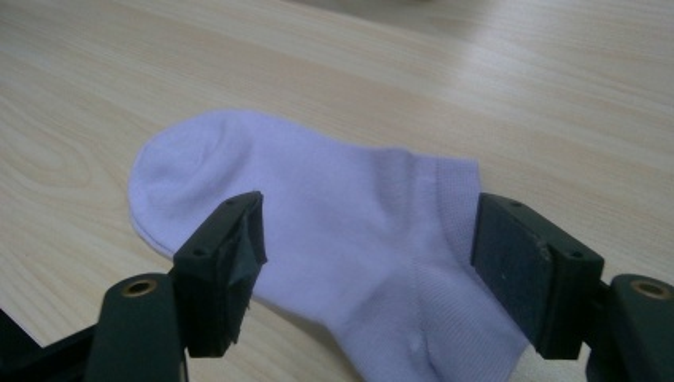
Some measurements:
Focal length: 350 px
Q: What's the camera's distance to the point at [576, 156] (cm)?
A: 15.6 cm
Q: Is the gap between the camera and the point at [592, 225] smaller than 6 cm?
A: no
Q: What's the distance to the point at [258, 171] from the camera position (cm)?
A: 17.6 cm
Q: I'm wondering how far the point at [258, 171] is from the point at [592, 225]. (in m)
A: 0.150 m
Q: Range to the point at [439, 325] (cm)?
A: 12.5 cm
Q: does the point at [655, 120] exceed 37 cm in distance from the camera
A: no
